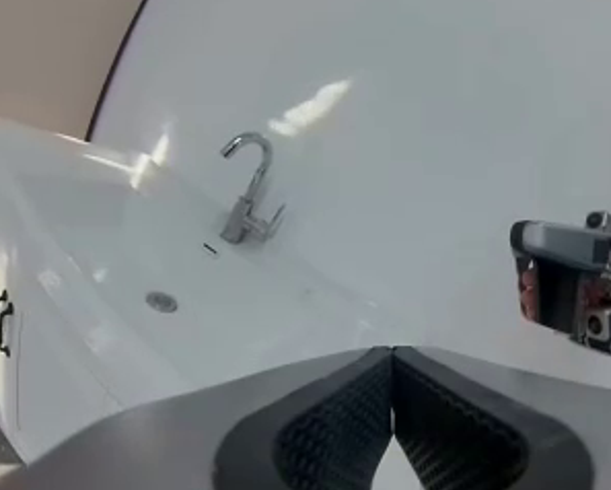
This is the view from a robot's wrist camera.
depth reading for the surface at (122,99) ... 1019 mm.
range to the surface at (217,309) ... 629 mm.
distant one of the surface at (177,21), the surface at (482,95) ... The surface at (177,21).
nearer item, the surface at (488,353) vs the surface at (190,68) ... The surface at (488,353).
